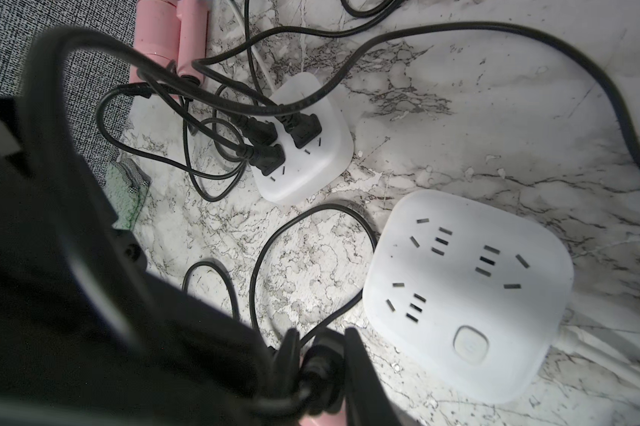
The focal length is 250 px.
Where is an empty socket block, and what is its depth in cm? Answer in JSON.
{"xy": [481, 326], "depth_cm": 14.1}
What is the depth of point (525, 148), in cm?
16.7
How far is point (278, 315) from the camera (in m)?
0.246
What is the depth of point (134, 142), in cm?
46.0
